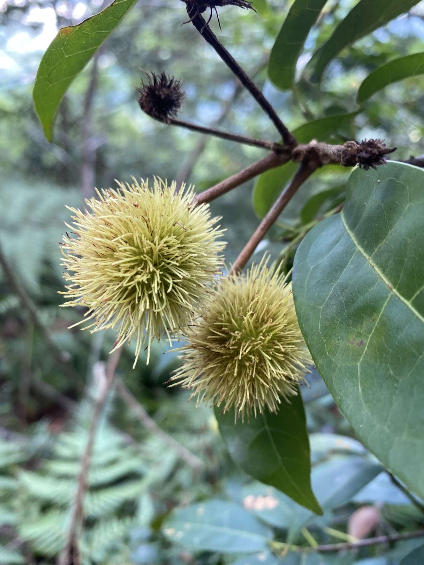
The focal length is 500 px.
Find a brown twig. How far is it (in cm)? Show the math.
Location: (241, 76)
Edge pixels: (187, 5), (294, 144)
Span in the image = √((294 - 187)² + (144 - 5)²) = 175 px
True span ≈ 3.9 cm
Depth = focal length · true span / span in the image = 500 · 3.9 / 175 = 11.1 cm
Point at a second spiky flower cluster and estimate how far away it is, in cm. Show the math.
Location: (246, 344)
Edge pixels: (224, 411), (266, 260)
Span in the image = √((266 - 224)² + (411 - 260)²) = 157 px
True span ≈ 4.1 cm
Depth = focal length · true span / span in the image = 500 · 4.1 / 157 = 13.1 cm
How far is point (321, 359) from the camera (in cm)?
10.0
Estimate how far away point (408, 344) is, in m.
0.091
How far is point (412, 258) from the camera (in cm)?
9.4
